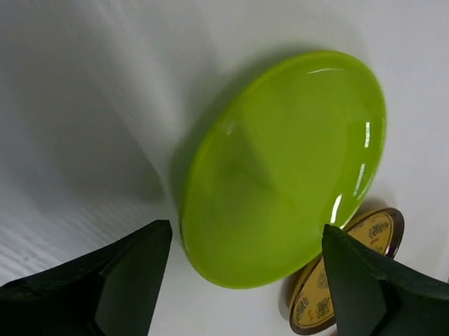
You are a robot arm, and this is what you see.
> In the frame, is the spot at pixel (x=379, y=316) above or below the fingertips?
Below.
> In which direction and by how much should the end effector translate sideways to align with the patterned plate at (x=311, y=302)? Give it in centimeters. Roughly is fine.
Right by 6 cm.
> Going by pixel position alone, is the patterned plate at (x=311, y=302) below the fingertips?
Yes.
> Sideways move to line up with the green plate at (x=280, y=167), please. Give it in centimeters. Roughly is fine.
Right by 2 cm.
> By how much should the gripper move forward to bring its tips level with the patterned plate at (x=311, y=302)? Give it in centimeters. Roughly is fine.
3 cm.
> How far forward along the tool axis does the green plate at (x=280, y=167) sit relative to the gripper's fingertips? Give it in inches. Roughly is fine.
2 in.
